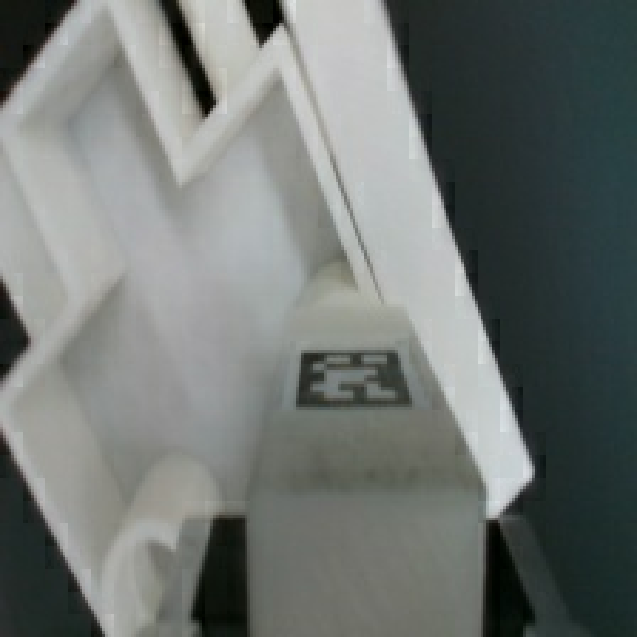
Which of these is closer to the viewer: the surface at 41,530 or the surface at 115,106? -> surface at 115,106
Is the surface at 268,365 less than 7 cm out from the lens? True or false? -> false
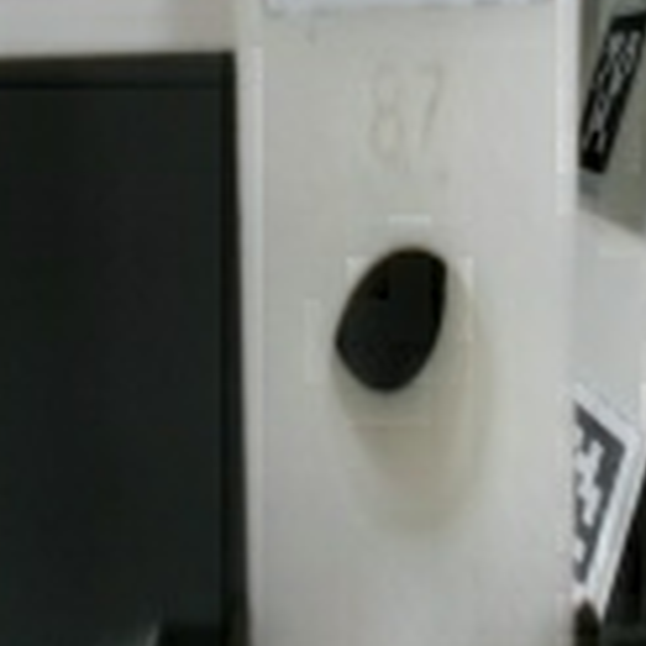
Is the holed white panel at 391,312 less than 30 cm out from the lens? True or false? -> true
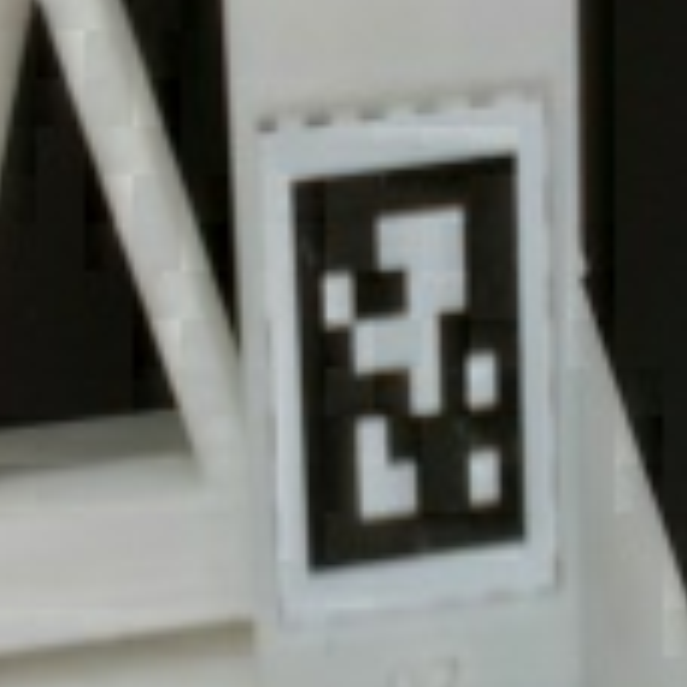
Is the X-braced panel at 135,141 less than 18 cm out from the lens? True or false? -> true
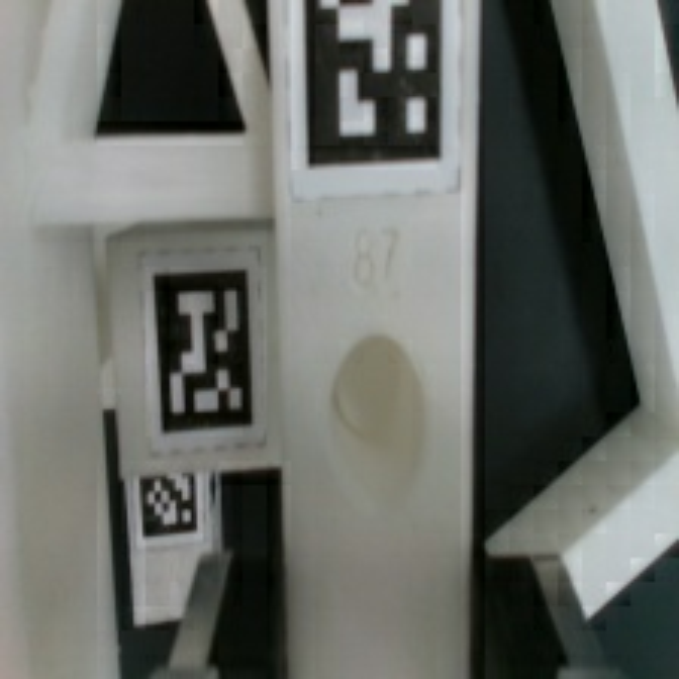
Is the surface at 553,143 less than 10 cm out from the lens? True or false? -> false
